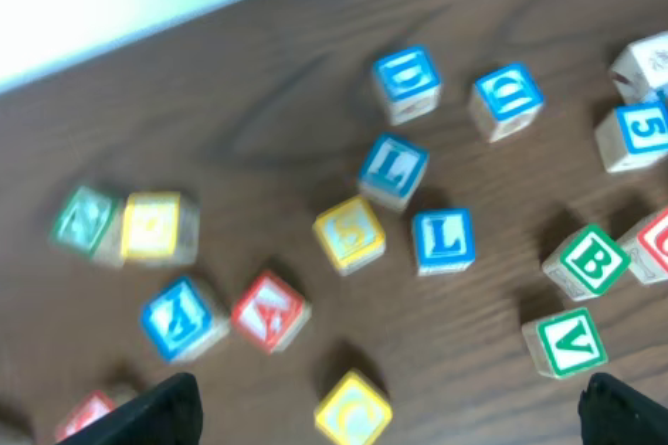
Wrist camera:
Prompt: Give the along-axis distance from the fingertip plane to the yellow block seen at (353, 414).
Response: approximately 3.8 inches

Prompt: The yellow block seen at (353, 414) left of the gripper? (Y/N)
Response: Y

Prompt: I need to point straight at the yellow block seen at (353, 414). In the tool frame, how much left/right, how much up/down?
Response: 0.6 inches to the left, 4.3 inches down

